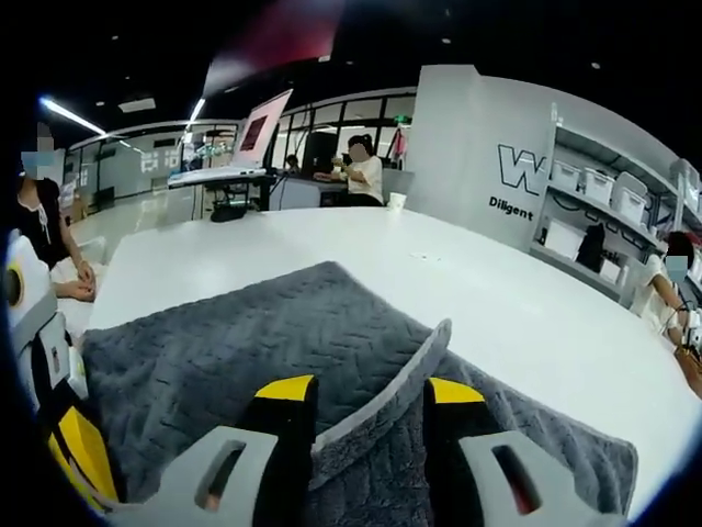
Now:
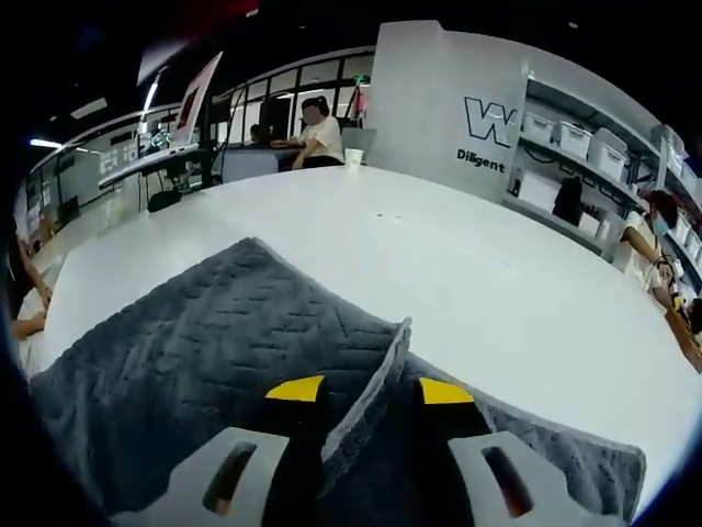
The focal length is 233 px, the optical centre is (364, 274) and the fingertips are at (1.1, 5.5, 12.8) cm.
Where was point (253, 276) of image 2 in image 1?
[337, 290]
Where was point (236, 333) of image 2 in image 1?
[330, 326]
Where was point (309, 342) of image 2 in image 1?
[387, 336]
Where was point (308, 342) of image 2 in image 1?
[387, 336]
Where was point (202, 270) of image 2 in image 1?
[292, 279]
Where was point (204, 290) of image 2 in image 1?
[297, 294]
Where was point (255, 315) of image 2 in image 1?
[344, 316]
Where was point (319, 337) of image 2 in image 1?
[395, 333]
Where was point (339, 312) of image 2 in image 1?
[406, 321]
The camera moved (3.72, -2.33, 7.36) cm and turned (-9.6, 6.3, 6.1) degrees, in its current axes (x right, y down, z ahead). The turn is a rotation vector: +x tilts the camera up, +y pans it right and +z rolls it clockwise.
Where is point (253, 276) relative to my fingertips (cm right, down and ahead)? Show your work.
Match in image 1: (337, 290)
Lens distortion: too large to triangulate
Estimated depth ≈ 18.6 cm
Right of the camera ≈ -9.6 cm
Down from the camera ≈ 0.1 cm
From the fingertips = (right, down, depth) - fingertips = (-9.6, 0.1, 18.6) - (1.1, 5.5, 12.8) = (-10.7, -5.4, 5.8) cm
Between the fingers? no
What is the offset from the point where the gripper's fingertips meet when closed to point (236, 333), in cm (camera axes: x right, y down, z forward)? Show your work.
Match in image 1: (330, 326)
Lens distortion: too large to triangulate
Estimated depth ≈ 13.6 cm
Right of the camera ≈ -8.6 cm
Down from the camera ≈ 3.9 cm
From the fingertips = (right, down, depth) - fingertips = (-8.6, 3.9, 13.6) - (1.1, 5.5, 12.8) = (-9.7, -1.6, 0.8) cm
Between the fingers? no
